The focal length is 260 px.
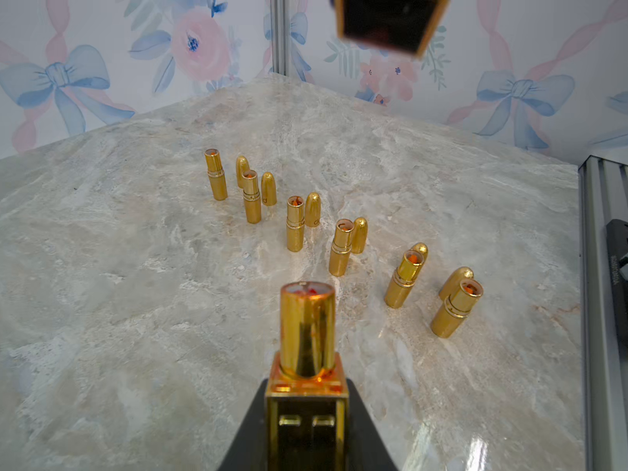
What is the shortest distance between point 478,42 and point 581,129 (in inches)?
9.06

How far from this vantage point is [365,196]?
0.372 meters

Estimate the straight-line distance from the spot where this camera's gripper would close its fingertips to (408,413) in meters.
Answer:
0.140

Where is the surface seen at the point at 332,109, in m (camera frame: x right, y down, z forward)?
(0.039, -0.254, 0.573)

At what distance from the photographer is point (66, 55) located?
1.341 feet

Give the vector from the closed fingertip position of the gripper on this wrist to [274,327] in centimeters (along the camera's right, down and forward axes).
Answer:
(-3.3, 2.4, 13.6)

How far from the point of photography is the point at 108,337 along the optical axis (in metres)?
0.215

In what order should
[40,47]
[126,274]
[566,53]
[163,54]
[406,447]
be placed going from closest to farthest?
[406,447] → [126,274] → [40,47] → [566,53] → [163,54]

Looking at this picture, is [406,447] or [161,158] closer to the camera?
[406,447]

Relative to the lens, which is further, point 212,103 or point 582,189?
point 212,103

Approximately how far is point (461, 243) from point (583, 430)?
176mm

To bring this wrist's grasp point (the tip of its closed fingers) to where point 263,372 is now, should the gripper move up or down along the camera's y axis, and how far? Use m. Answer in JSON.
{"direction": "down", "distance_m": 0.049}

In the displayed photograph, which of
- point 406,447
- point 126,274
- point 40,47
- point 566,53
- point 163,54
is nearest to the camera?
point 406,447

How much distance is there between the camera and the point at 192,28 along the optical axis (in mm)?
541

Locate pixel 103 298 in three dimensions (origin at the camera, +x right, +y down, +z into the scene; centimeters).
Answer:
(-19.5, 5.5, 23.9)

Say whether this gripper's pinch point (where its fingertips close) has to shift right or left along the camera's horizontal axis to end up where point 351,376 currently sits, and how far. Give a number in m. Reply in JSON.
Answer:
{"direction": "right", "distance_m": 0.031}

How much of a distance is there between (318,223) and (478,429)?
227mm

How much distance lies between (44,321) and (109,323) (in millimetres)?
55

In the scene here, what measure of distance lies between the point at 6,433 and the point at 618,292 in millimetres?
525

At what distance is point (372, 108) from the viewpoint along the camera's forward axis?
58.3 centimetres

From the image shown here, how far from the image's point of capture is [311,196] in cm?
30.5

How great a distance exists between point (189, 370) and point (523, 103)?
65.6cm

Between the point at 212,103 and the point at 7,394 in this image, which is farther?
the point at 212,103

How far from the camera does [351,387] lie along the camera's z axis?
7.7 cm

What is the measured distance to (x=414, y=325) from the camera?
0.792 feet

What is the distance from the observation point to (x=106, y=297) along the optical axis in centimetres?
24.0

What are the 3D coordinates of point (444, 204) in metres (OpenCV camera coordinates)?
(0.180, -0.040, 0.369)
